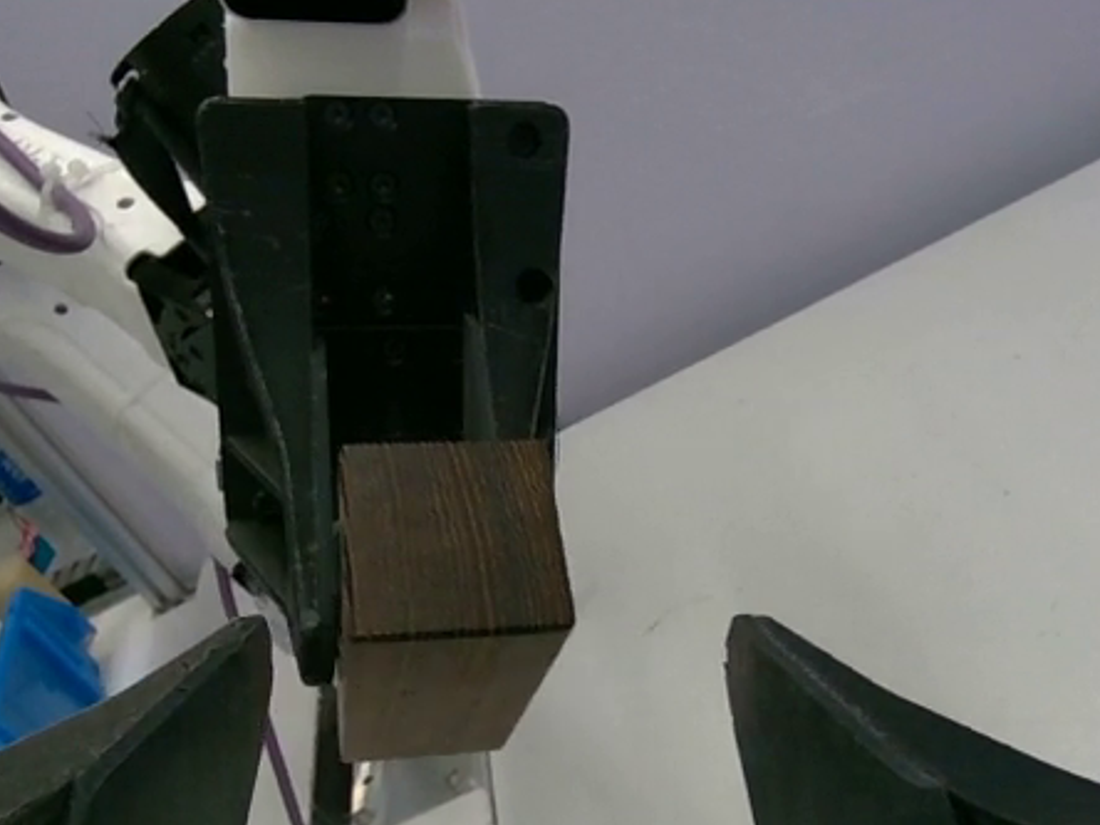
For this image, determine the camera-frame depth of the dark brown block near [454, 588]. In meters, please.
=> 0.130 meters or so.
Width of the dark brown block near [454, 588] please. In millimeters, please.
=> 30 millimeters or so.
